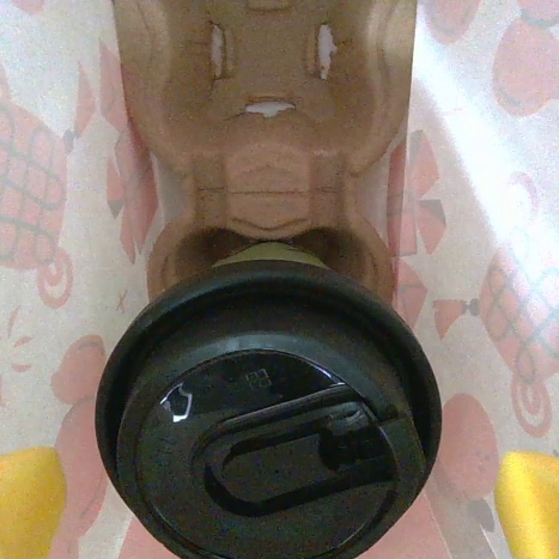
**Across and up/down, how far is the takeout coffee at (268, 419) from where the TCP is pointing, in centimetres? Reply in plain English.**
Approximately 0.3 centimeters to the left and 0.4 centimeters up.

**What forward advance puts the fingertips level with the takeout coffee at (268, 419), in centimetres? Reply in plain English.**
Something like 1.2 centimeters.

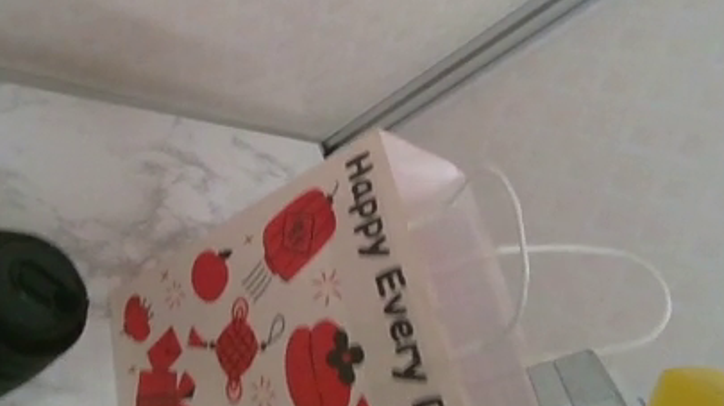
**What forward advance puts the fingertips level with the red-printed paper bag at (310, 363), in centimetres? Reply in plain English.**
Something like 23.2 centimeters.

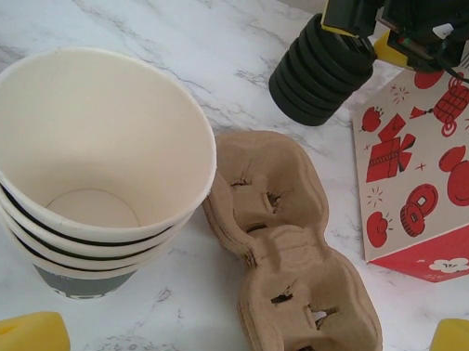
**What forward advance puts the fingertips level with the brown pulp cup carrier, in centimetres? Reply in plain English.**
Something like 15.2 centimeters.

